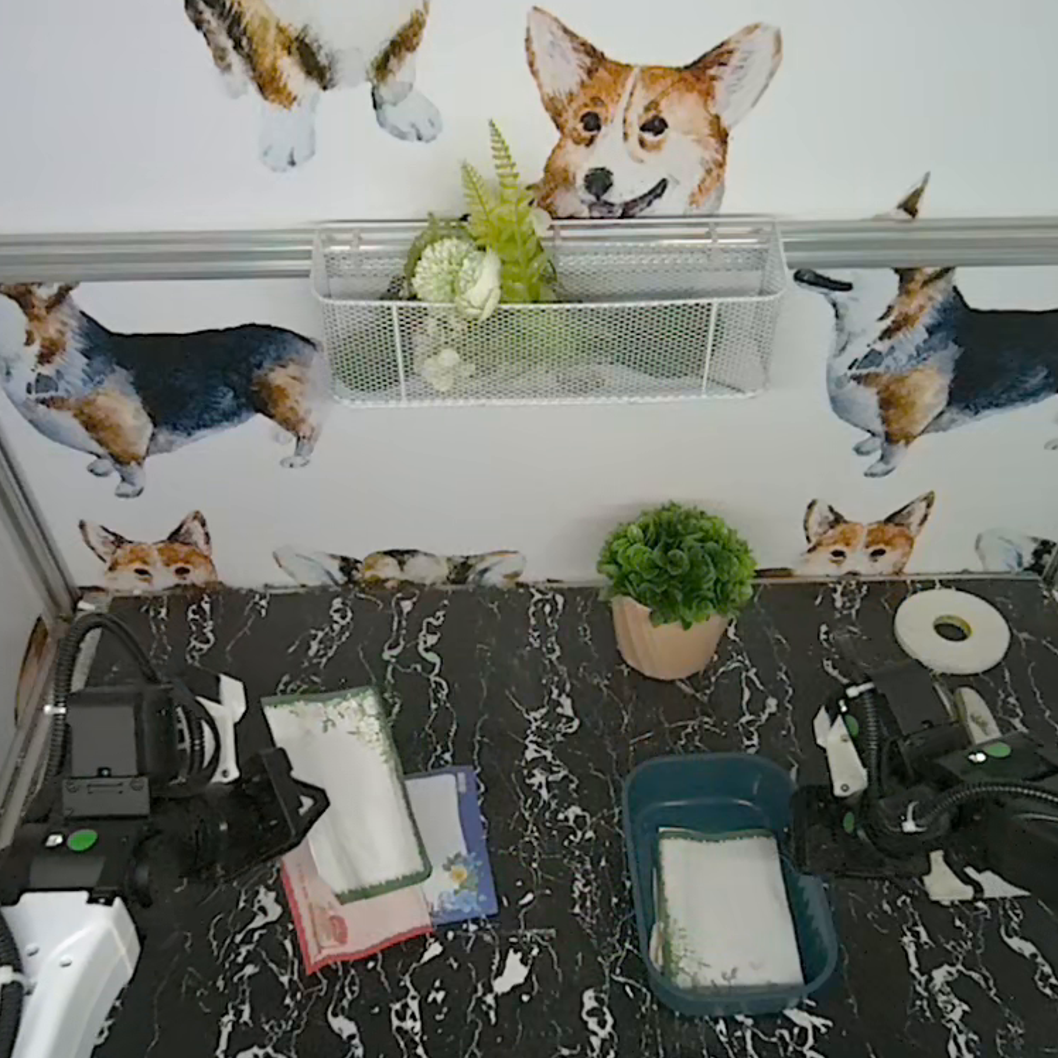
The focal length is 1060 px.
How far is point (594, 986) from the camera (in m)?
0.931
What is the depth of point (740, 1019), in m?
0.910
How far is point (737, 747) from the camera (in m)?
1.093
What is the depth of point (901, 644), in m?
1.182
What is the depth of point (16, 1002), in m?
0.485
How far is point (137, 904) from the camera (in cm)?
56.5
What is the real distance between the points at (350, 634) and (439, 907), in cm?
36.6
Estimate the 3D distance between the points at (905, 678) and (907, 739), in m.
0.042
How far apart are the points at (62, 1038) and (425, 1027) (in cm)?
45.8
